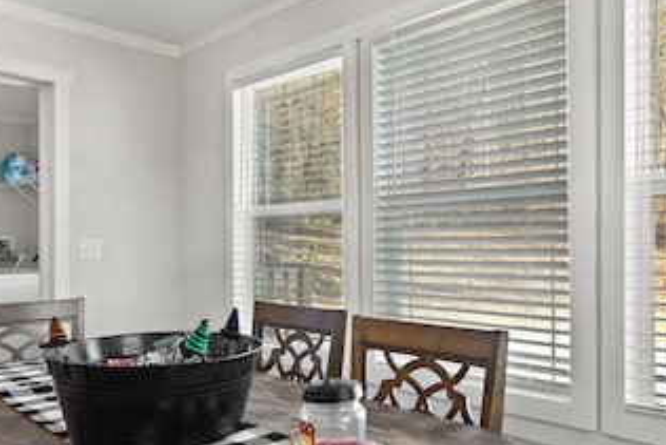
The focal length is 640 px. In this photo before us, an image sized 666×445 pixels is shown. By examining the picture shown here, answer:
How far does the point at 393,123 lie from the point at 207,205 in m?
1.55

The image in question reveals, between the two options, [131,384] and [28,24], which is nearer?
[131,384]

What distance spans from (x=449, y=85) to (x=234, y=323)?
1458 millimetres

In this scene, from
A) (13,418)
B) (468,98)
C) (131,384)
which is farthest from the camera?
(468,98)

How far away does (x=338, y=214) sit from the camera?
308cm

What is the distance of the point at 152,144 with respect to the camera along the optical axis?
13.2 ft

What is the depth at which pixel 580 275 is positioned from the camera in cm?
207

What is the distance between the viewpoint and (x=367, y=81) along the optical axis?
113 inches

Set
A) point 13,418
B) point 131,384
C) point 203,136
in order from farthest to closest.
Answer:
point 203,136 > point 13,418 > point 131,384

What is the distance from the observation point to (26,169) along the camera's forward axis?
5232 millimetres

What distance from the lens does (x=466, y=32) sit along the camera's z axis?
2.51 metres

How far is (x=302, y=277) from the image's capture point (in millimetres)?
3261

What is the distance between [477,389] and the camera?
2.32 metres

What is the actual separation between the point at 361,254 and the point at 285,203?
703mm

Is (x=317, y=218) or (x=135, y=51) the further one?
(x=135, y=51)

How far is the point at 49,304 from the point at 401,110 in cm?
162

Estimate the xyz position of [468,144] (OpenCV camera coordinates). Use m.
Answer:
(0.53, -0.30, 2.48)

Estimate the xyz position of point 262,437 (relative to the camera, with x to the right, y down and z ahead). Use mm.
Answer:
(-145, 450, 1314)

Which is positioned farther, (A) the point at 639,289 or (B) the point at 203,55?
(B) the point at 203,55

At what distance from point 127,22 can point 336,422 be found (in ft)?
10.8

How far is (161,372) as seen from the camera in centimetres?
118

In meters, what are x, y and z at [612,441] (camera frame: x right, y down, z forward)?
(0.89, 0.70, 1.97)

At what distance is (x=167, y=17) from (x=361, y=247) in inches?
71.2
